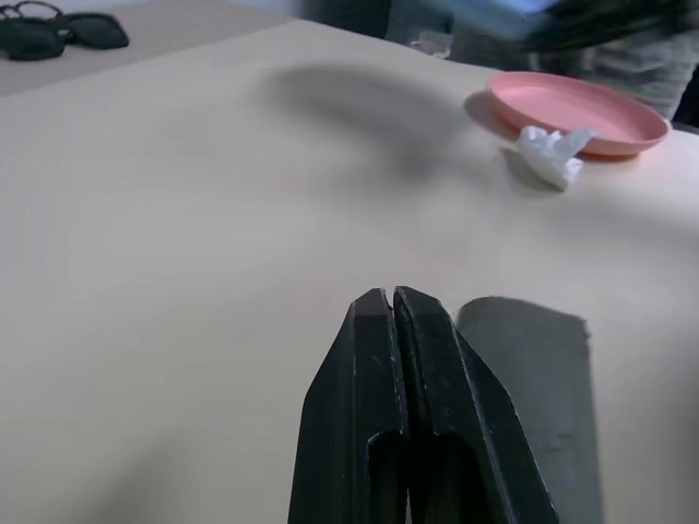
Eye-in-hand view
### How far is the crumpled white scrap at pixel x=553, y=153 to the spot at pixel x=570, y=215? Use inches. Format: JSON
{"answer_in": 2.7}

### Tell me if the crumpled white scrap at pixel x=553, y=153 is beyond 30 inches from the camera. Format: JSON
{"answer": false}

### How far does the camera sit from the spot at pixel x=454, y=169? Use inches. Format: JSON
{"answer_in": 13.9}

